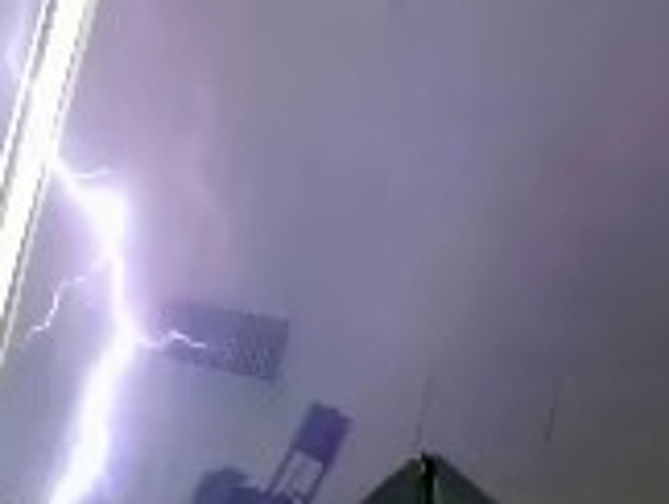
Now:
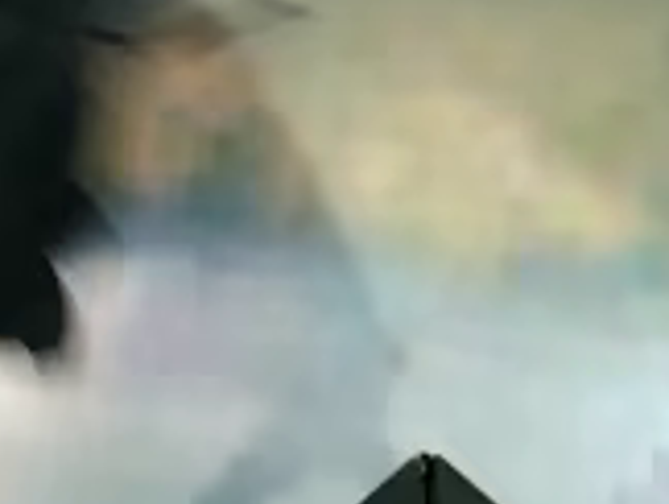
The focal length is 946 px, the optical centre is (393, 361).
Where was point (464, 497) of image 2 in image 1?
on the gripper
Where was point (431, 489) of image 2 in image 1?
on the gripper
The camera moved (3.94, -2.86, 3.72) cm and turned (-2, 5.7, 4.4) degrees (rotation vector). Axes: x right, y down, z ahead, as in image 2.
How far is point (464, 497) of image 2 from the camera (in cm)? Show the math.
Match in image 1: it moves with the camera, so can't triangulate
Estimated depth ≈ 14.7 cm
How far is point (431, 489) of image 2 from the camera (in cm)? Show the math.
Match in image 1: it moves with the camera, so can't triangulate
Estimated depth ≈ 15.2 cm
